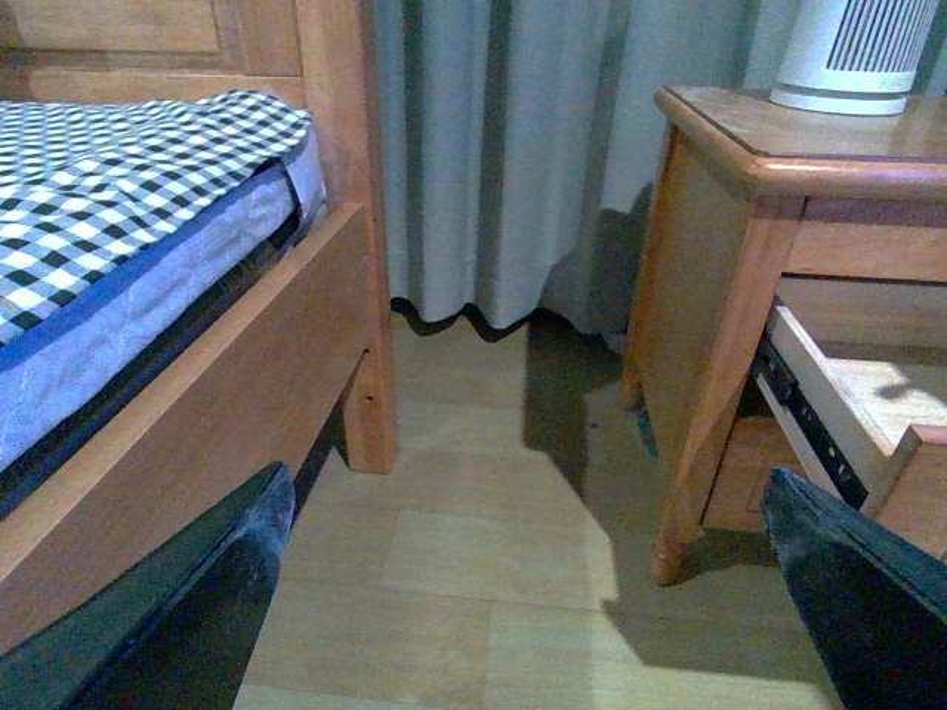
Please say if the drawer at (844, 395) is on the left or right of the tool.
right

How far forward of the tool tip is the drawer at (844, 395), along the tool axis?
229 mm

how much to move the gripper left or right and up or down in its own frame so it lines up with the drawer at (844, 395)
right 223 mm, then down 131 mm

